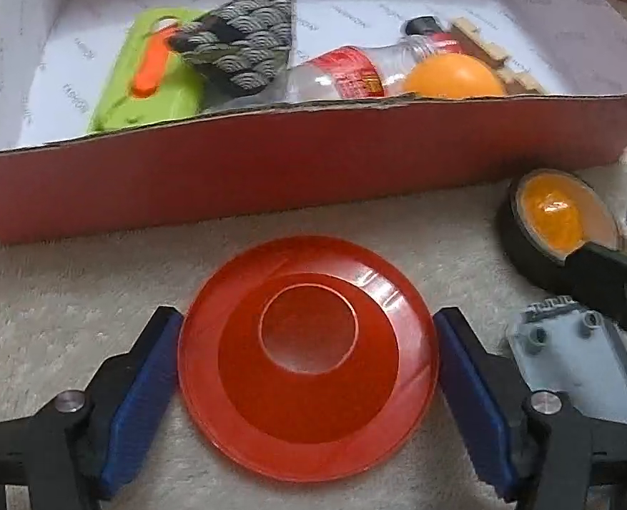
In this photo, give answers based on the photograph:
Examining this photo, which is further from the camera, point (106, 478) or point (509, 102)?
point (509, 102)

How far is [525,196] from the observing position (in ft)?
0.463

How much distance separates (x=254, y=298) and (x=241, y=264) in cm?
1.8

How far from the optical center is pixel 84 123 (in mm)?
155

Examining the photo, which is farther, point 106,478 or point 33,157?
point 33,157

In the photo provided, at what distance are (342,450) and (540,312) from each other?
0.077 meters

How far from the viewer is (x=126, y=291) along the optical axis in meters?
0.128

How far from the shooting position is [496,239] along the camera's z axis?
5.82 inches

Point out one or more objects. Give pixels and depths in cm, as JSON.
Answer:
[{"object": "pale fleece blanket", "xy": [10, 327], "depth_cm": 11.6}]

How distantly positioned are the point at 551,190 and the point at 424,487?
11.1 centimetres

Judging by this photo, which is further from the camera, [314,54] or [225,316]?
[314,54]

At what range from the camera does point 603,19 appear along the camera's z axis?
16.0 cm

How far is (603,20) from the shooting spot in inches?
6.32

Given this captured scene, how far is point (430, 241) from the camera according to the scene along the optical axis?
146 millimetres

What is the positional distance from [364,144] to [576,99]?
77mm

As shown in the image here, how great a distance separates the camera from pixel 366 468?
0.100 m

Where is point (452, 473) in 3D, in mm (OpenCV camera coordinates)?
(38, 62, 107)

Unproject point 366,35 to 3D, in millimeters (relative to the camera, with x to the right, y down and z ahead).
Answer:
(26, -105, 190)
